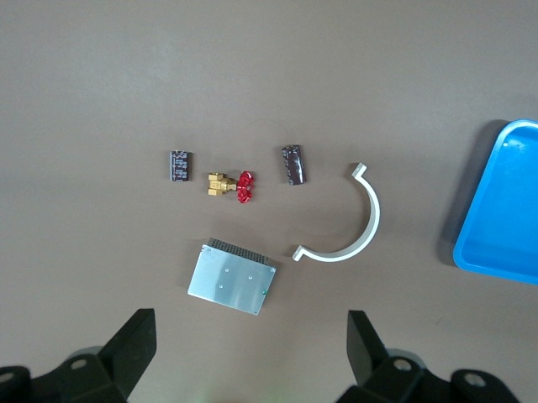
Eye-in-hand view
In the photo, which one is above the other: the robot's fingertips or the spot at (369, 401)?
The robot's fingertips appear above the spot at (369, 401) in the photo.
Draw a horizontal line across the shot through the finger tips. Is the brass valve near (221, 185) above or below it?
In the shot, the brass valve near (221, 185) is above the finger tips.
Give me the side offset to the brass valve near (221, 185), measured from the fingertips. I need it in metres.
From here, 0.071 metres left.
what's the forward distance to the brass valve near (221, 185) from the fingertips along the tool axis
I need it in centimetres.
About 37.0 centimetres.
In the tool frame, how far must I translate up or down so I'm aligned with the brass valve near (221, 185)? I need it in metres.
Move 0.062 metres up.
